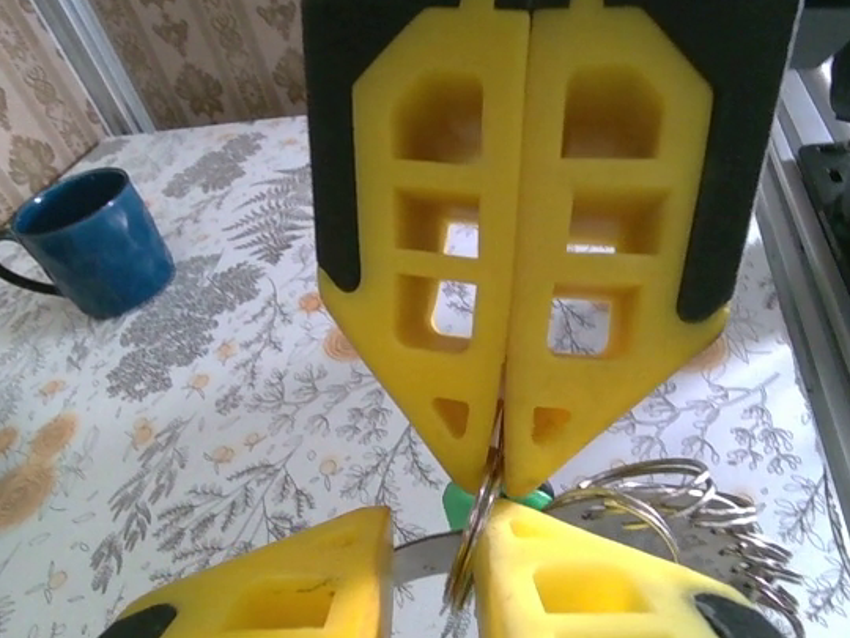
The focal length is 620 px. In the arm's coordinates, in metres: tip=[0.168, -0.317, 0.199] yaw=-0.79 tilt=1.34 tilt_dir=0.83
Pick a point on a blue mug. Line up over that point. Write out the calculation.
Blue mug: pixel (79, 252)
Going straight down, the gripper lands: below the image
Error right in the image ≈ -0.270 m
Error up in the image ≈ 0.306 m
Image right, in the arm's axes = (cos(yaw), sin(yaw)) = (cos(-0.79), sin(-0.79)) = (0.704, -0.710)
Image up, in the arm's axes = (-sin(yaw), cos(yaw)) = (0.710, 0.704)
Move = error right * image right + error up * image up = -0.270 * (0.704, -0.710) + 0.306 * (0.710, 0.704) = (0.027, 0.407) m
Target = tip + move = (0.168, -0.317) + (0.027, 0.407) = (0.195, 0.090) m
Distance to move = sqrt(0.027^2 + 0.407^2) = 0.408 m
Lined up before moving (within 0.02 m)? 0.408 >= 0.02, so no
